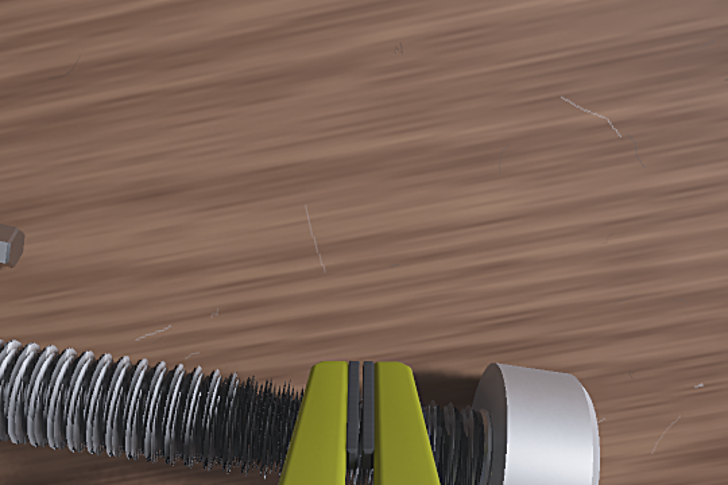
**how far till the fingertips are even with the spot at column 33, row 243
In cm, please. Tell me briefly.**
About 2.9 centimetres, forward only.

**How far forward, along the gripper's axis, is the spot at column 495, row 307 from the tips of the jaws (cm)? Tell me briefly.**
Still 2.5 centimetres.

**Along the gripper's pointing direction, how far is the fingertip plane from the spot at column 224, row 173 (cm)? Tell me briefly.**
Around 3.4 centimetres to go.

